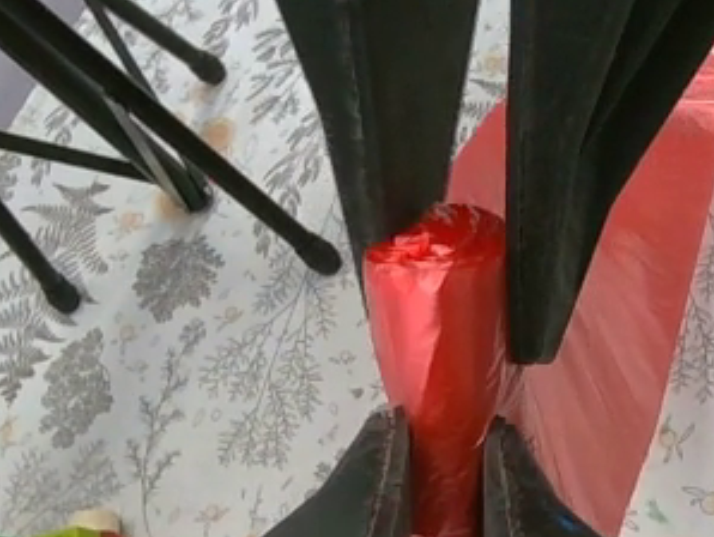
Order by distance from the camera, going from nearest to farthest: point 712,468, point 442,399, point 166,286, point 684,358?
1. point 442,399
2. point 712,468
3. point 684,358
4. point 166,286

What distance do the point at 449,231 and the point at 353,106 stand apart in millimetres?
22

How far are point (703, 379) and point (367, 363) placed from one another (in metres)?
0.177

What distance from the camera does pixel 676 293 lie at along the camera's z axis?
1.494 feet

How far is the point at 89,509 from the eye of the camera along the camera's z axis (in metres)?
0.544

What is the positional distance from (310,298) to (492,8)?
0.704 feet

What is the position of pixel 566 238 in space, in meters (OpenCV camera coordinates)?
(0.030, -0.004, 0.131)

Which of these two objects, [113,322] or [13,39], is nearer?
[13,39]

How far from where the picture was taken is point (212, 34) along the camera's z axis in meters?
0.673

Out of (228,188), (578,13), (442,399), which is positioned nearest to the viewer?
(578,13)

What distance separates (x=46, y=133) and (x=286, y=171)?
20.9 centimetres

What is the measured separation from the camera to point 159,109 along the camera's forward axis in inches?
17.96

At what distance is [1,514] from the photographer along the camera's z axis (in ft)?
1.866

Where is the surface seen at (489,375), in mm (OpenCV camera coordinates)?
(19, 16, 135)

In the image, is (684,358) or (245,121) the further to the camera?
(245,121)

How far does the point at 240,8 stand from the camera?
67.3cm

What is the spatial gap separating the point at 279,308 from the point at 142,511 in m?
0.136

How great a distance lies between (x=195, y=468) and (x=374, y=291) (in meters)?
0.415

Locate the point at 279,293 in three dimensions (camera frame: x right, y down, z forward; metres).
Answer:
(-0.044, 0.015, 0.555)

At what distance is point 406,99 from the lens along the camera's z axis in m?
0.140

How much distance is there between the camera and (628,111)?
145 millimetres

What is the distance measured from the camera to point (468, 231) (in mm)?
137

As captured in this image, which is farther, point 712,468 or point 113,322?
point 113,322
